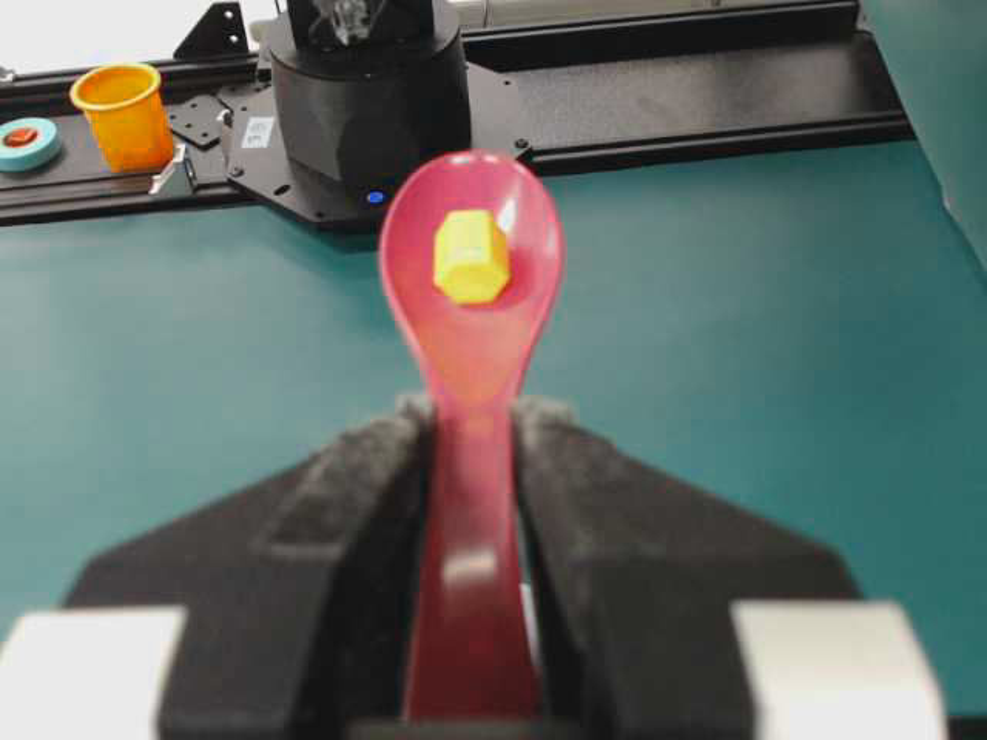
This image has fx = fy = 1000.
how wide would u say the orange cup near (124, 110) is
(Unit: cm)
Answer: 4.8
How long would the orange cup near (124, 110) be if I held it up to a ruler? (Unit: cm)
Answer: 7.2
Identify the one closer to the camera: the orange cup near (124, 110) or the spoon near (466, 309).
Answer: spoon
